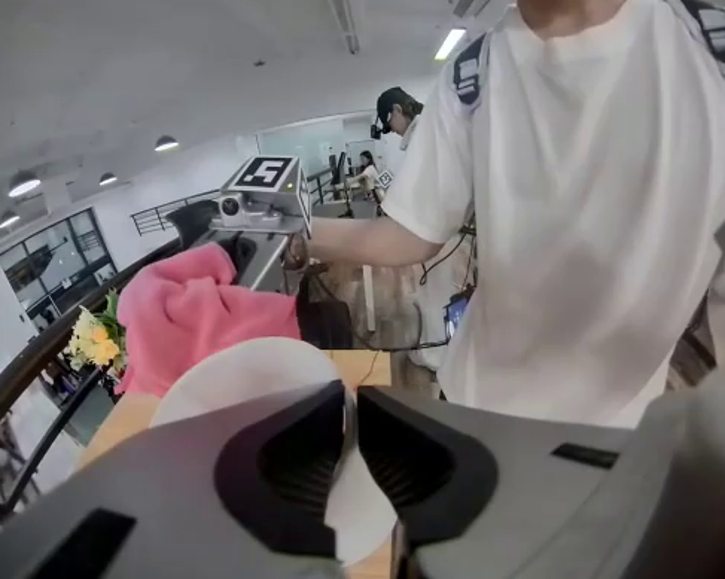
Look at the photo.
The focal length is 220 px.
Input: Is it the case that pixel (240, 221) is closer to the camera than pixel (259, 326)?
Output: Nope
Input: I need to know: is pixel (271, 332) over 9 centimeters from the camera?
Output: Yep
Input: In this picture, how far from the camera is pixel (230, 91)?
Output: 291.8 centimeters
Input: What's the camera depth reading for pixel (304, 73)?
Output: 299.7 centimeters
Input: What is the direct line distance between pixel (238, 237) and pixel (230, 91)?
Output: 521.8 centimeters
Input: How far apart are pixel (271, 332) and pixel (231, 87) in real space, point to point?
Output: 530.3 centimeters
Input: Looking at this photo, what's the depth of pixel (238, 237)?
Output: 18.2 centimeters
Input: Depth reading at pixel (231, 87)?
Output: 285.8 centimeters
